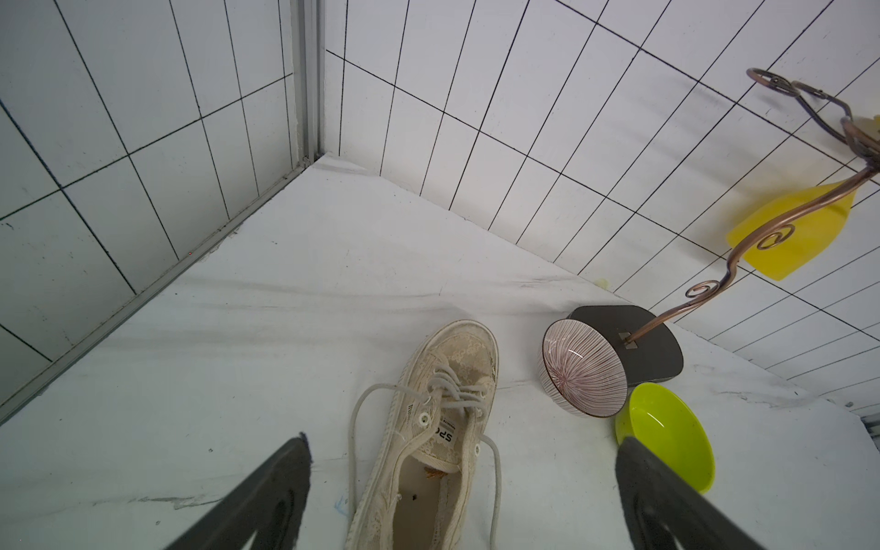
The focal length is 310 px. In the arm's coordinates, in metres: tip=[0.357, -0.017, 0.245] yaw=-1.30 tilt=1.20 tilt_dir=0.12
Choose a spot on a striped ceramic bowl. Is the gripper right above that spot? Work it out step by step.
Striped ceramic bowl: pixel (582, 369)
Going straight down, the gripper lands at: (370, 505)
Error right in the image ≈ 0.258 m
Error up in the image ≈ 0.148 m
Image right, in the arm's axes = (cos(yaw), sin(yaw)) = (cos(-1.30), sin(-1.30)) = (0.267, -0.964)
Image up, in the arm's axes = (-sin(yaw), cos(yaw)) = (0.964, 0.267)
Move = error right · image right + error up · image up = 0.258 · (0.267, -0.964) + 0.148 · (0.964, 0.267) = (0.212, -0.209) m
Target = tip + move = (0.357, -0.017) + (0.212, -0.209) = (0.569, -0.226) m
Distance to move = √(0.212² + (-0.209)²) = 0.298 m
Lined up (within 0.02 m)? 0.298 ≥ 0.02, so no
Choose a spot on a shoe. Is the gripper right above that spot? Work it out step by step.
Shoe: pixel (414, 484)
Going straight down, the gripper lands at: (370, 505)
Error right in the image ≈ 0.038 m
Error up in the image ≈ 0.017 m
Image right, in the arm's axes = (cos(yaw), sin(yaw)) = (cos(-1.30), sin(-1.30)) = (0.267, -0.964)
Image up, in the arm's axes = (-sin(yaw), cos(yaw)) = (0.964, 0.267)
Move = error right · image right + error up · image up = 0.038 · (0.267, -0.964) + 0.017 · (0.964, 0.267) = (0.027, -0.032) m
Target = tip + move = (0.357, -0.017) + (0.027, -0.032) = (0.384, -0.049) m
Distance to move = √(0.027² + (-0.032)²) = 0.042 m
Lined up (within 0.02 m)? 0.042 ≥ 0.02, so no
